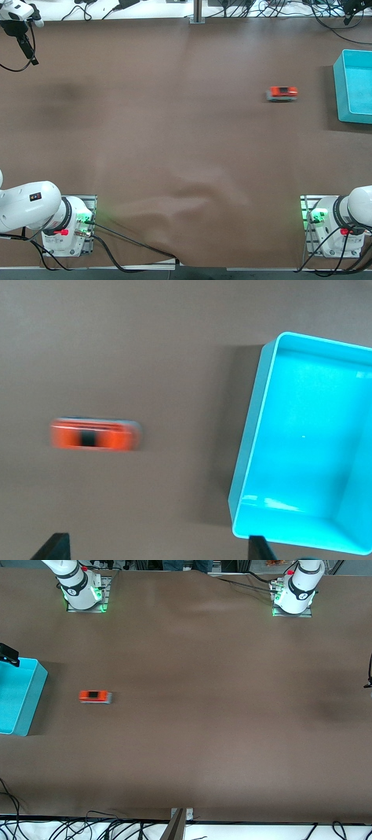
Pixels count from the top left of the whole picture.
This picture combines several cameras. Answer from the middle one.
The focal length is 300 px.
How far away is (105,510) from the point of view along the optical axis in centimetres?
57.0

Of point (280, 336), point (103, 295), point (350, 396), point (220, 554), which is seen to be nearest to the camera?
point (280, 336)

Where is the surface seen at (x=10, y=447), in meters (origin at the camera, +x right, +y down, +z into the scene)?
(-0.318, 0.051, 0.542)

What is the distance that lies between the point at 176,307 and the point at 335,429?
35.7 centimetres

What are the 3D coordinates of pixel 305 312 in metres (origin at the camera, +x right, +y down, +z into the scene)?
(0.202, -0.182, 0.522)

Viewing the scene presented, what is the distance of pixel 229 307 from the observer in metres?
0.516

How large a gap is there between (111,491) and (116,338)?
276 mm

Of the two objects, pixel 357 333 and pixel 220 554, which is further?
pixel 220 554

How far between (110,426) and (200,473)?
185 mm

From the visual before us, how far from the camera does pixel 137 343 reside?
1.705ft

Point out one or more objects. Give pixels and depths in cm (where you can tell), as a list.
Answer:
- bus (94, 435): 52.1 cm
- blue box (246, 477)

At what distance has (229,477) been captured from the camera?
0.568 metres

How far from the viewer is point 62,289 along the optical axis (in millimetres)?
500

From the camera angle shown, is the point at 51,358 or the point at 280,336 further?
the point at 51,358

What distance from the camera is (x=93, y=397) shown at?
53.2 centimetres

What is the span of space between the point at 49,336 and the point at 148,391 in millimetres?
189

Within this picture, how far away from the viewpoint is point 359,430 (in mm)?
560

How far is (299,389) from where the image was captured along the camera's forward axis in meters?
0.542
